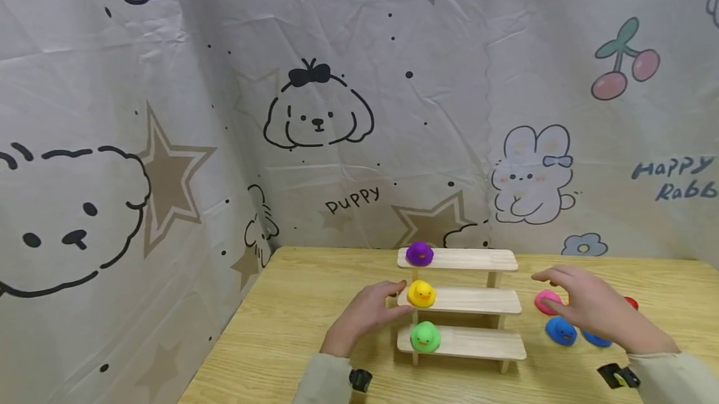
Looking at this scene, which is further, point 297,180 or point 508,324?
point 297,180

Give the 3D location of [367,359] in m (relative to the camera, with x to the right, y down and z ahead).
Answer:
(0.015, 0.312, 0.571)

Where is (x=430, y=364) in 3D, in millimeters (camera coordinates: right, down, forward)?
(121, 304, 538)

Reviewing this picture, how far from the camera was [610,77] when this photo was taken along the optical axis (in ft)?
1.62

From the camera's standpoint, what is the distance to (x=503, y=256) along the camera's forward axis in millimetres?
546

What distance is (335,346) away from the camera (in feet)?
1.48

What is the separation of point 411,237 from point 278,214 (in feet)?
1.15

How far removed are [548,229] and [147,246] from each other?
770 mm

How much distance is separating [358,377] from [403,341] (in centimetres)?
10.8

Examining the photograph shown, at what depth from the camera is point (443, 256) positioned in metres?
0.56

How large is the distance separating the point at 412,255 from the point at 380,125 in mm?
294

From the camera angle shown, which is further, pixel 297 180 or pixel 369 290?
pixel 297 180

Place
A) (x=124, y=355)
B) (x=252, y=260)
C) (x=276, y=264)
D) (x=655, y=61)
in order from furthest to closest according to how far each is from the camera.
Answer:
1. (x=276, y=264)
2. (x=252, y=260)
3. (x=655, y=61)
4. (x=124, y=355)

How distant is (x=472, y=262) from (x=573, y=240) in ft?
1.11

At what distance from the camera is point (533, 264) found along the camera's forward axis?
718 millimetres

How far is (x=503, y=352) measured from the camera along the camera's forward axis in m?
0.50

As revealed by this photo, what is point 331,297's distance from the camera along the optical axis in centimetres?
70.6

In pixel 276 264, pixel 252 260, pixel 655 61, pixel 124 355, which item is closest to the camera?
pixel 124 355

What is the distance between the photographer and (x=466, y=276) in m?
0.69

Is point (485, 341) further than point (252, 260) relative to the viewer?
No

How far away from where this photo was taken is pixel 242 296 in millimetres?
721

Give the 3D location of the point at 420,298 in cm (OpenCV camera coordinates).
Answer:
(10.0, 17.4, 51.4)

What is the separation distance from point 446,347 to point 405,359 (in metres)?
0.08
